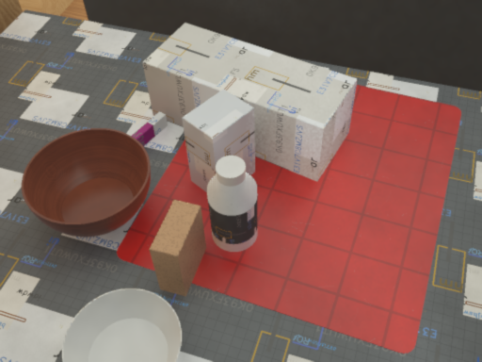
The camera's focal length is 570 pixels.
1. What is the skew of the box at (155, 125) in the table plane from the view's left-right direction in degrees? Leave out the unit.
53
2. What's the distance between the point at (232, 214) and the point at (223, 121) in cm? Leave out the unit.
10.6
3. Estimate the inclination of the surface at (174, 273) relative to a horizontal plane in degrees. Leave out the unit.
90
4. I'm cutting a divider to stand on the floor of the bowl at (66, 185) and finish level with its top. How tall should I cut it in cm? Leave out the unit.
5.8
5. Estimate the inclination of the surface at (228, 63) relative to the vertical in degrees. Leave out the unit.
90
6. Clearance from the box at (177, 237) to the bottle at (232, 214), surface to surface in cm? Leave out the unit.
1.2
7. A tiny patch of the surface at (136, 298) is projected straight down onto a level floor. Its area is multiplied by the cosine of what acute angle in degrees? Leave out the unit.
64
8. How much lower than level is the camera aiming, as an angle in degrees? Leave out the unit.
50
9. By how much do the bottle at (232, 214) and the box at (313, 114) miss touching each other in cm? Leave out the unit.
8.8
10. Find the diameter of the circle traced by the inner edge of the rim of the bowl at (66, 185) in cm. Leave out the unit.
13.8
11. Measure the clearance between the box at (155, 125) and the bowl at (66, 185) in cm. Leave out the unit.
3.8
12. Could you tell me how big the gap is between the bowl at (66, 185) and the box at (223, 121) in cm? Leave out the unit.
4.5
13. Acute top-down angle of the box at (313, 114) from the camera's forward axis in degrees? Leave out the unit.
58
